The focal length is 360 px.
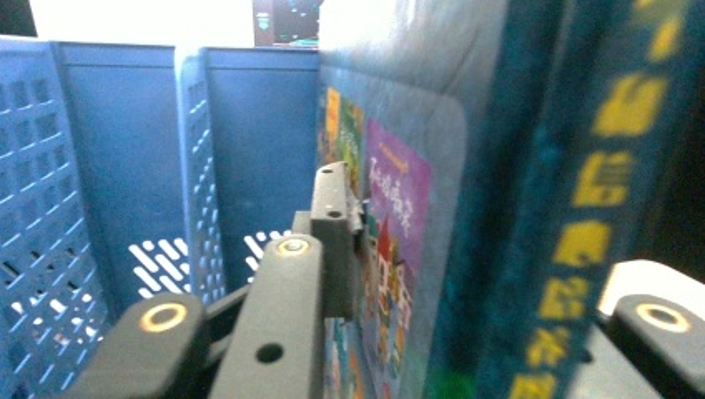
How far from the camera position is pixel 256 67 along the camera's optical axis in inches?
9.54

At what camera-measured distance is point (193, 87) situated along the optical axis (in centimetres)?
19.5

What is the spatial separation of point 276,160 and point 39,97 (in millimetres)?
139

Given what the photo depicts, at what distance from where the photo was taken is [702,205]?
1131 millimetres

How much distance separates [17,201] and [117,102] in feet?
0.277

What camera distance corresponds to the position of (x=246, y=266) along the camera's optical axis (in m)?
0.296

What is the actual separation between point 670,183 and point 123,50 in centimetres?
156.2

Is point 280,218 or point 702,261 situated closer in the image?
point 280,218

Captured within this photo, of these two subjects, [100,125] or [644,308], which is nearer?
[644,308]

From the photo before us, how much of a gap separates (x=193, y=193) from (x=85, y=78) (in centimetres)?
11.9

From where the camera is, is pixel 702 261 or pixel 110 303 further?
pixel 702 261

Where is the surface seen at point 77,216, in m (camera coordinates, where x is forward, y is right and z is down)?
(0.232, -0.178, 0.011)

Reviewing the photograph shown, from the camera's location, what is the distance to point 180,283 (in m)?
0.289

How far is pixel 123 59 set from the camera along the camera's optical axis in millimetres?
222

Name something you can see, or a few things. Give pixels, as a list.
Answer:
- teal book [499, 206]

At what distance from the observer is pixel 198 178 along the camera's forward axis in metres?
0.196

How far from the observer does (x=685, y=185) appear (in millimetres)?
1166

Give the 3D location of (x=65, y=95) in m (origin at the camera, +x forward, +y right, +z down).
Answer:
(0.220, -0.176, -0.064)
